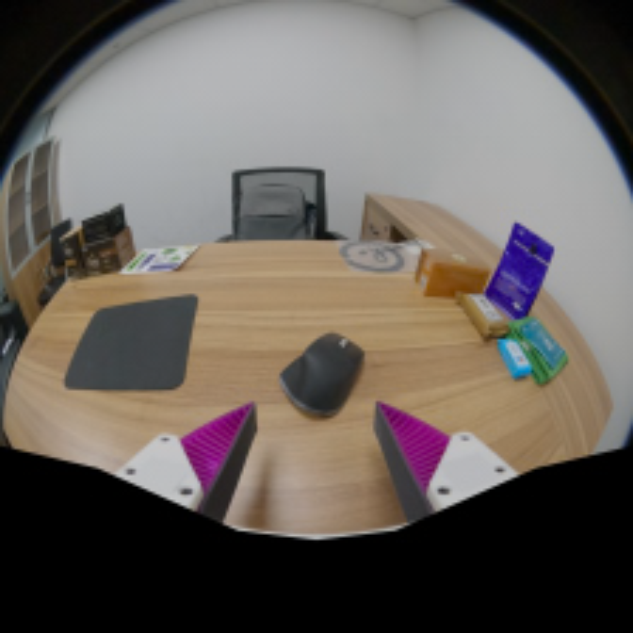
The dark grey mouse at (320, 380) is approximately 6.2 centimeters in width.
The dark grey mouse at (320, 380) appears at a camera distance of 25.2 centimeters.
